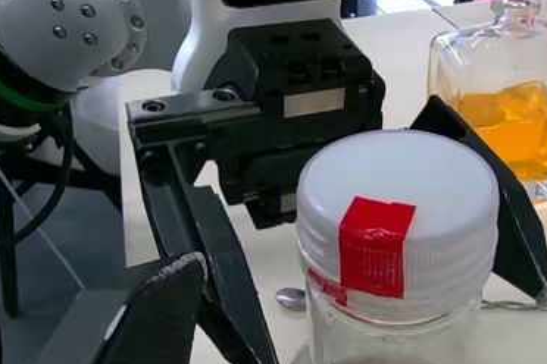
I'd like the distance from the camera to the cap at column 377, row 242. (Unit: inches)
I'd say 3.3 inches.
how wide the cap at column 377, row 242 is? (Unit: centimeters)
The cap at column 377, row 242: about 3.2 centimeters.
